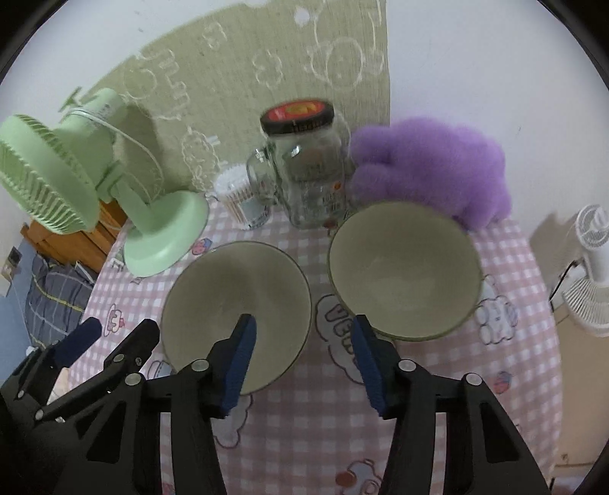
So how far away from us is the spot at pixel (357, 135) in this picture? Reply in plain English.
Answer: In camera coordinates, the spot at pixel (357, 135) has a depth of 10.1 inches.
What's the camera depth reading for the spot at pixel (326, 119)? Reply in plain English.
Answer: The camera sees the spot at pixel (326, 119) at a depth of 7.1 inches.
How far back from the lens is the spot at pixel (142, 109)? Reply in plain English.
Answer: The spot at pixel (142, 109) appears at a camera distance of 9.5 inches.
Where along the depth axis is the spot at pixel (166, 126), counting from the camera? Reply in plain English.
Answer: The estimated depth of the spot at pixel (166, 126) from the camera is 10.8 inches.
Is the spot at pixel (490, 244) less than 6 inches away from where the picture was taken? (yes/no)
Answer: no
